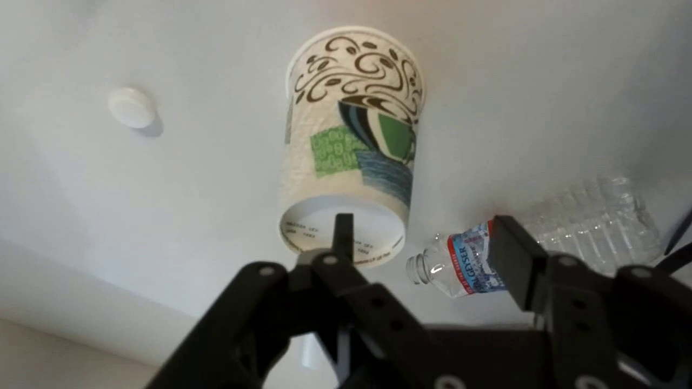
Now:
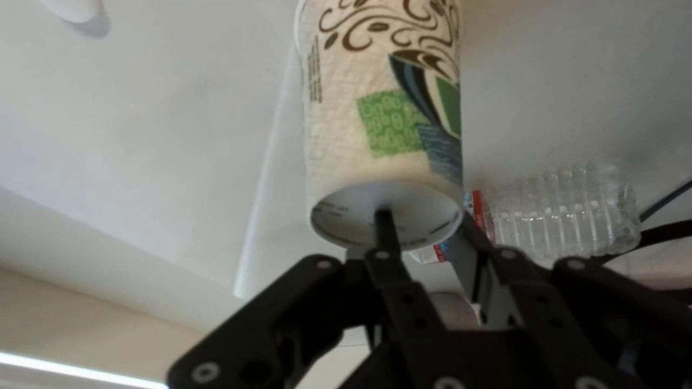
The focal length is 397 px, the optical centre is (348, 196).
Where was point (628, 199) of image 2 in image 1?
[641, 208]
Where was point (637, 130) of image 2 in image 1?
[633, 140]
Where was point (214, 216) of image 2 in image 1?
hidden
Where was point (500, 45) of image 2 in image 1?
[470, 88]
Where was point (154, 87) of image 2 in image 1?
[200, 169]
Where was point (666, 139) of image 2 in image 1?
[668, 144]
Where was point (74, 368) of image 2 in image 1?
out of view
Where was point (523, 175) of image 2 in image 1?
[537, 200]
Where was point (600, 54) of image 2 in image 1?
[564, 79]
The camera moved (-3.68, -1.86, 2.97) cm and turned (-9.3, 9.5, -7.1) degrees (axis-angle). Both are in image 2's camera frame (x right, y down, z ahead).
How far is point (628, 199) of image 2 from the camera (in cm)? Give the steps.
Same point in image 1: (641, 208)
Lens distortion: small
Without the rotation = (641, 208) rotated by (9.3, -9.5, 7.1) degrees = (551, 174)
Parallax in x = 551 - 628 = -77 px
Pixels from centre = 551 - 348 = 203 px
Depth = (focal length * move right - pixels from centre * move ahead) / parallax = (397 * (-3.68) - 203 * 2.97) / (-77) = (-1460.96 - 602.91) / (-77) = -2063.87 / (-77) = 26.8 cm
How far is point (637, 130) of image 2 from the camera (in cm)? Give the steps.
Same point in image 1: (633, 140)
Lens distortion: small
Without the rotation = (633, 140) rotated by (9.3, -9.5, 7.1) degrees = (557, 111)
Parallax in x = 557 - 637 = -80 px
Pixels from centre = 557 - 348 = 209 px
Depth = (focal length * move right - pixels from centre * move ahead) / parallax = (397 * (-3.68) - 209 * 2.97) / (-80) = (-1460.96 - 620.73) / (-80) = -2081.69 / (-80) = 26.0 cm
